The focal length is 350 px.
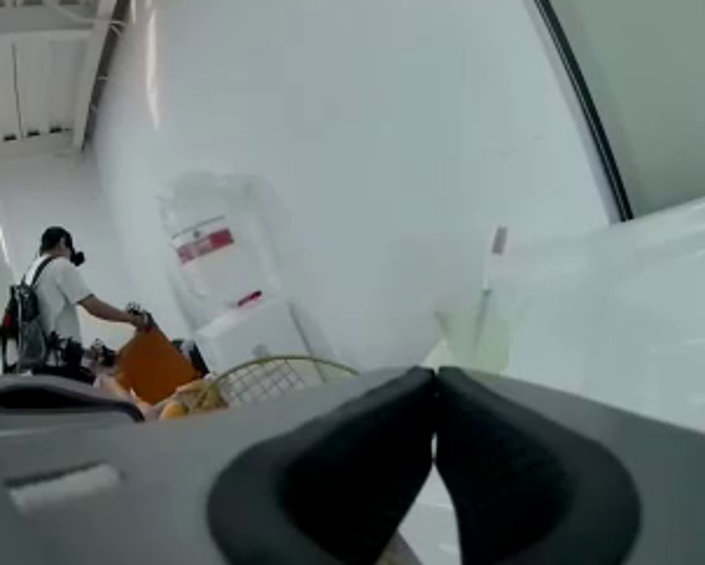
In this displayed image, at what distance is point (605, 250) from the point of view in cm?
48.4

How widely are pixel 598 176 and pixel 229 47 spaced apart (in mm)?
1179

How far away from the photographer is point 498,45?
48.6cm

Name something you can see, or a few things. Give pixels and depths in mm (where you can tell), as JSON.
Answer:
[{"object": "toothbrush", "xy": [496, 253]}, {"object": "cup", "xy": [472, 332], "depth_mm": 387}]

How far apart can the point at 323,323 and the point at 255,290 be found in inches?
11.03

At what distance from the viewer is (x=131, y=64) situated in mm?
1719

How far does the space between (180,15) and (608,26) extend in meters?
1.583

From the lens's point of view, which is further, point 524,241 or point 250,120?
point 250,120

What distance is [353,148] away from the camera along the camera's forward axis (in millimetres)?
815

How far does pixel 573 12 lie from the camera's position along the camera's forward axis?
467 mm

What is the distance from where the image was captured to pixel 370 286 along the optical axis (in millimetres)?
965

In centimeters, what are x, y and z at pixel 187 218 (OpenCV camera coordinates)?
(-55.1, -19.3, 116.0)

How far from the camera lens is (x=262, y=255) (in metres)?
1.286

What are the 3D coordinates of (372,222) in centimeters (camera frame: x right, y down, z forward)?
(4.7, -14.5, 86.8)

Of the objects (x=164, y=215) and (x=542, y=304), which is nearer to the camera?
(x=542, y=304)

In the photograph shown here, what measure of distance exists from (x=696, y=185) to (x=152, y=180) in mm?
2360

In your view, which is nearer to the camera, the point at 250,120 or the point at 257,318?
the point at 250,120

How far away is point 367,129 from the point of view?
2.511 feet
